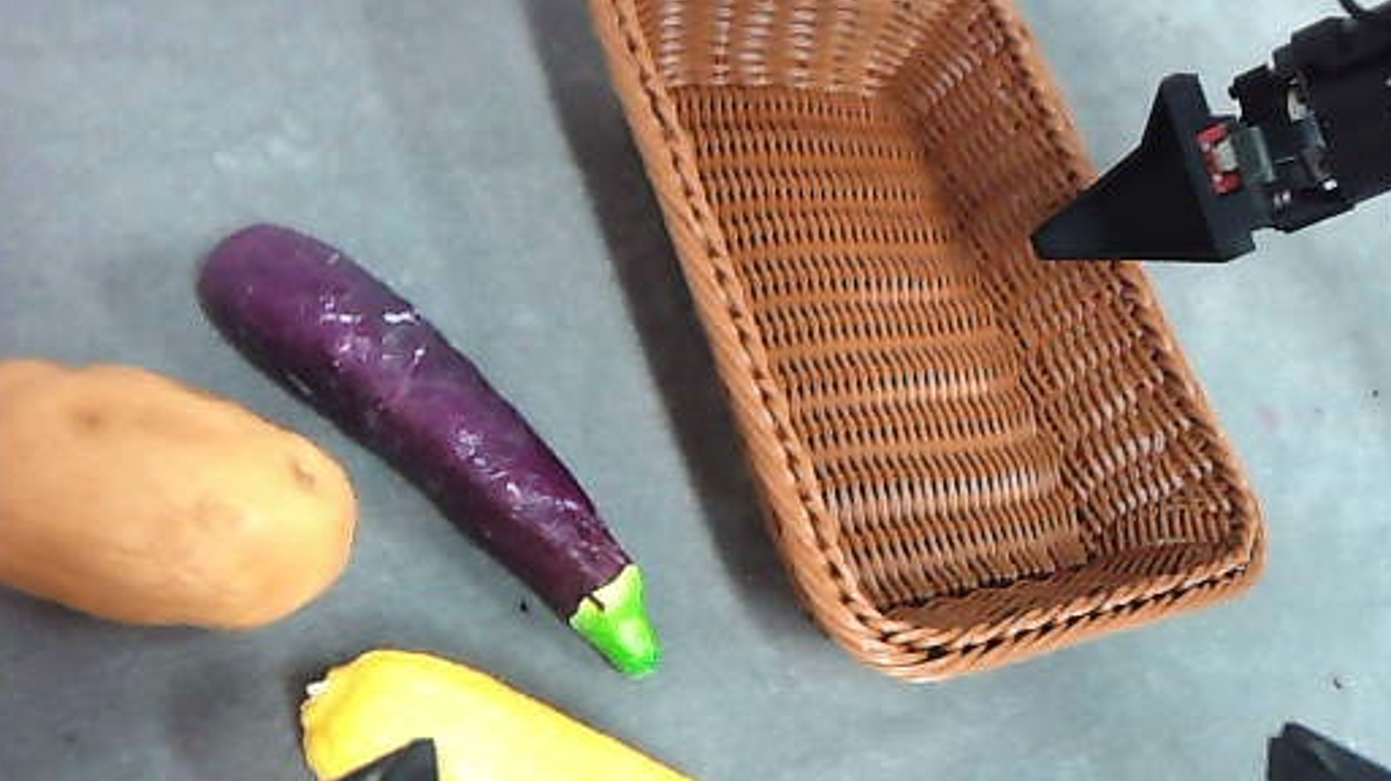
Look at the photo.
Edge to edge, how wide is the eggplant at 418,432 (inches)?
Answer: 1.4 inches.
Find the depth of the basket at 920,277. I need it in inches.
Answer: 20.2 inches.
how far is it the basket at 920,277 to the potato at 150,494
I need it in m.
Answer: 0.311 meters.
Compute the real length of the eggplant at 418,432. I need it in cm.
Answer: 15.5 centimeters.
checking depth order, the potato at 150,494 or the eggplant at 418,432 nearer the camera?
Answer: The potato.
